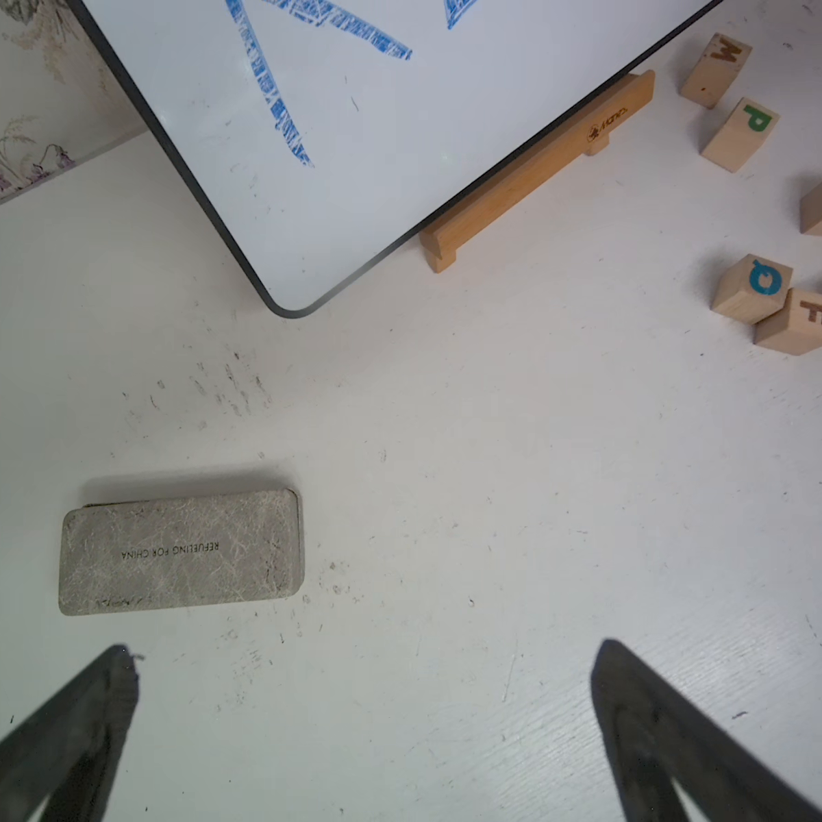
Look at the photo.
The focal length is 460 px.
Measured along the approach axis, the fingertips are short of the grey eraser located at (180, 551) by 16.9 centimetres.
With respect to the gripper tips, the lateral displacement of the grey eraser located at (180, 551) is 12.3 centimetres left.
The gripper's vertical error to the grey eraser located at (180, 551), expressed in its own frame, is 13.0 centimetres down.
